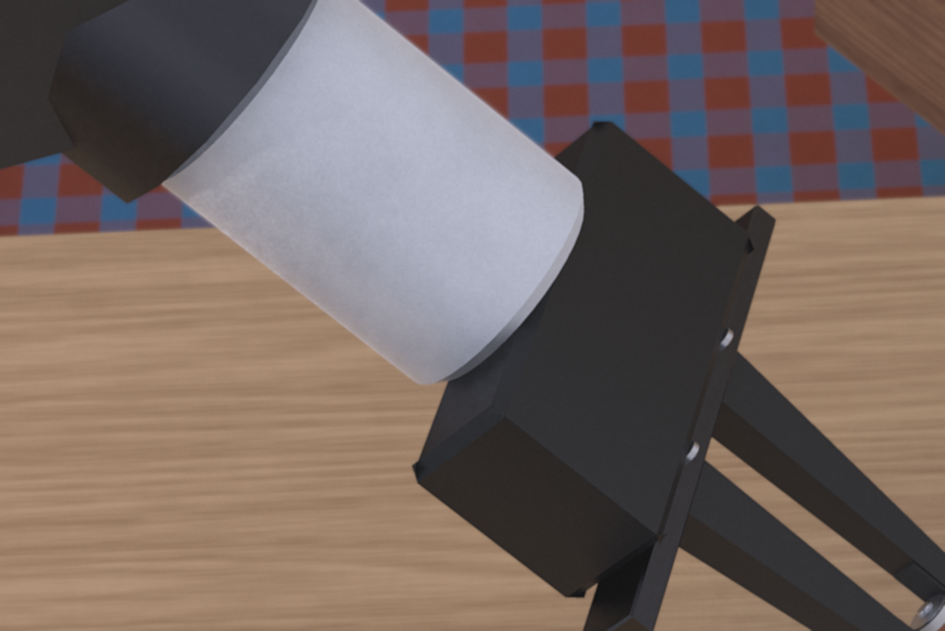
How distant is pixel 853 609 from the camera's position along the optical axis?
2.631 feet

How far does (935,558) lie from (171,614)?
0.795 feet

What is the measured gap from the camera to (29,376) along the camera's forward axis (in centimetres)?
105.3

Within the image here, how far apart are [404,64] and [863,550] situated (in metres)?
0.148

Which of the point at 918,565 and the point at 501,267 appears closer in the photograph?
the point at 501,267

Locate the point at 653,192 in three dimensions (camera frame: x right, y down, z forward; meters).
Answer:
(0.037, -0.025, 0.811)

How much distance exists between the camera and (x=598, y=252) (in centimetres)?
79.0

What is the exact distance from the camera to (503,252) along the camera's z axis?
762mm

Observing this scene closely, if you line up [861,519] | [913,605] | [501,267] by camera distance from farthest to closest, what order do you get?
1. [913,605]
2. [861,519]
3. [501,267]

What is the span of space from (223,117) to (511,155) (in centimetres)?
6.2

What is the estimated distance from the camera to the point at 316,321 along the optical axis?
106.0 cm

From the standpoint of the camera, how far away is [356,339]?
105.5cm

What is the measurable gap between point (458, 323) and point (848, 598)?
0.337 ft

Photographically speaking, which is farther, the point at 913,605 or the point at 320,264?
the point at 913,605

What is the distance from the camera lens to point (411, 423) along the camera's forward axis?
3.394 feet

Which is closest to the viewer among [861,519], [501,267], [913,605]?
[501,267]

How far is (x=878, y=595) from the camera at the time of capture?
989 mm

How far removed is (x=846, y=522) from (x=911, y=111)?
132.6cm

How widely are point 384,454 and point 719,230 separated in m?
0.228

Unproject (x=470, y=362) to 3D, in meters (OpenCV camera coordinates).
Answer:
(0.000, 0.009, 0.770)

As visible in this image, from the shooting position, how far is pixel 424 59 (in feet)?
2.529

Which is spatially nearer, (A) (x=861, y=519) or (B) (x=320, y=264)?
(B) (x=320, y=264)

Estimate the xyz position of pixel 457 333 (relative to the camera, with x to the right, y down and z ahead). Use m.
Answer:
(-0.003, 0.003, 0.766)
